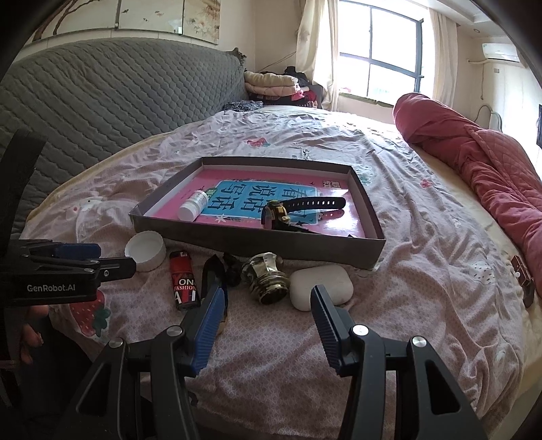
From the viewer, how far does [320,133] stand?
653 millimetres

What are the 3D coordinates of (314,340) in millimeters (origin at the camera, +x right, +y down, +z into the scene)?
(36, 81, 145)

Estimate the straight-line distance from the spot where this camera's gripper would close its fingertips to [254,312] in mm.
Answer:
53

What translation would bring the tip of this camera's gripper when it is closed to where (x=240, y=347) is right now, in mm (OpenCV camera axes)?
(-23, 47, 11)

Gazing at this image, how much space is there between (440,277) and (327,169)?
0.886 ft

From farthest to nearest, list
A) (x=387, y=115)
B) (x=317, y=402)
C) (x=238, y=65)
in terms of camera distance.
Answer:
(x=387, y=115) → (x=238, y=65) → (x=317, y=402)

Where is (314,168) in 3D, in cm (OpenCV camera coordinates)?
(8.5, -12.9, 36.9)

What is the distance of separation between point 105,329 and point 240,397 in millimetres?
148

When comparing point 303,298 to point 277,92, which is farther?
point 277,92

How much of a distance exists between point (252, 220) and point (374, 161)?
0.422 m

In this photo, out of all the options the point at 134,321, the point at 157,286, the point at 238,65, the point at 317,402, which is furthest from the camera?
the point at 238,65

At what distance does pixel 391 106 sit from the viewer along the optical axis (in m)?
2.074

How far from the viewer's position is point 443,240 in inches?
9.50

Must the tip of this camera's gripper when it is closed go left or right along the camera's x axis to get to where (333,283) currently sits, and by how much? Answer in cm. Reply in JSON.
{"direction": "right", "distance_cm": 5.7}

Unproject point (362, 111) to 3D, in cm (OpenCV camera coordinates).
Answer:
(127.6, -170.9, 223.6)

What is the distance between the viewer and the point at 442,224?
0.269 meters

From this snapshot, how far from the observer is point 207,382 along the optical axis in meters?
0.119

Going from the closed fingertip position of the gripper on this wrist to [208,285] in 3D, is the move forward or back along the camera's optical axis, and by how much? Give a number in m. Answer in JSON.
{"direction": "forward", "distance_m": 0.043}

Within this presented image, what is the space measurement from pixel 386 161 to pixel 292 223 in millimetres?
464

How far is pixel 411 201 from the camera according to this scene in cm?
30.7

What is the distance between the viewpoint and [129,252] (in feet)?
0.645

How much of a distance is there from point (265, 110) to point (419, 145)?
1070mm

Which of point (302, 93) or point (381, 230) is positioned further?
point (302, 93)

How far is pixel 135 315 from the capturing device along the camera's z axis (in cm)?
15.7

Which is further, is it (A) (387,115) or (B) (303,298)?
(A) (387,115)

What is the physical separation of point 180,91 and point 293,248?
3.708ft

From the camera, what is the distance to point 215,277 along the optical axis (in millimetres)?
181
